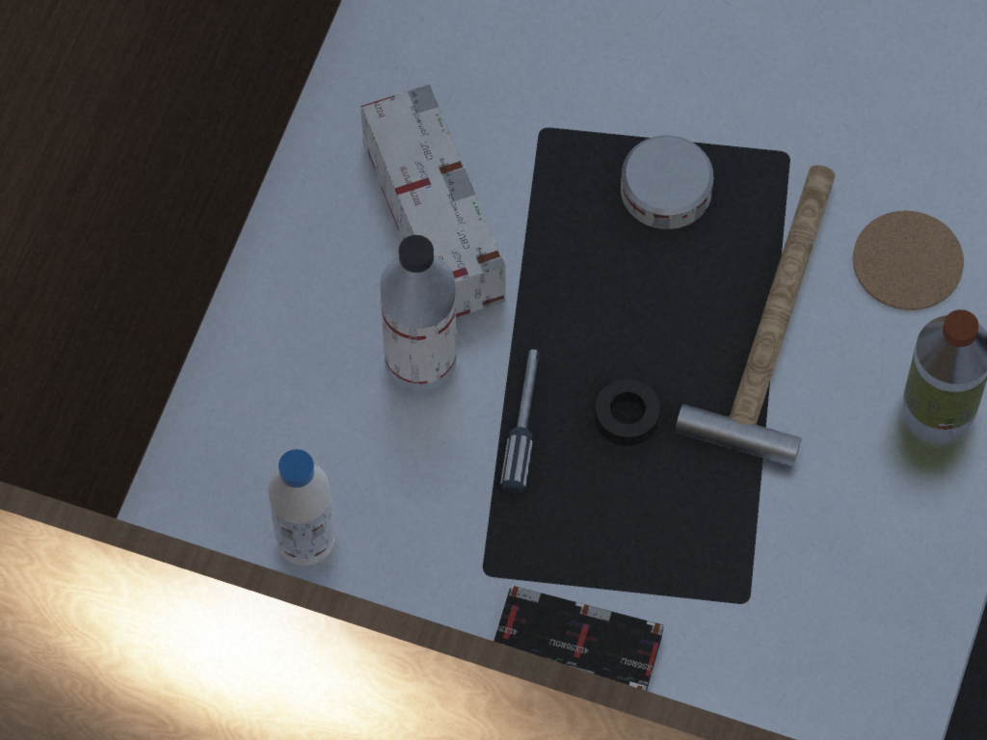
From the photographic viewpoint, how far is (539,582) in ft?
9.900

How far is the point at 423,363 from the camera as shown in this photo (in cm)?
305.1

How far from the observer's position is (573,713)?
237.2cm

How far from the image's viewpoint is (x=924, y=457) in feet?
10.077

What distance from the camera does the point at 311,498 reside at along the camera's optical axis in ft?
9.581

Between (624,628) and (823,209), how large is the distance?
46.1 cm

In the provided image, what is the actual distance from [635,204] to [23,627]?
80.8cm

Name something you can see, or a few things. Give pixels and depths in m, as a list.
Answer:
- box (433, 193): 3.111 m

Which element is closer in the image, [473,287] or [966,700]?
[473,287]

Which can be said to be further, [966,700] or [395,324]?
[966,700]

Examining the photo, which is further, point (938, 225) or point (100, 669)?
point (938, 225)

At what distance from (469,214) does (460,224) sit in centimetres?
1.3

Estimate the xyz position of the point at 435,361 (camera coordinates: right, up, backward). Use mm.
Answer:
(-52, 7, -3055)

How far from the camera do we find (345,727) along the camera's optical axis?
256.2cm

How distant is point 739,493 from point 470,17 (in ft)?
1.820

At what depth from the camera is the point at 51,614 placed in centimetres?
256.3

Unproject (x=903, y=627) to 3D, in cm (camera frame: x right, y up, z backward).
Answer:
(35.9, -22.6, -299.9)

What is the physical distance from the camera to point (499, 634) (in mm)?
2971
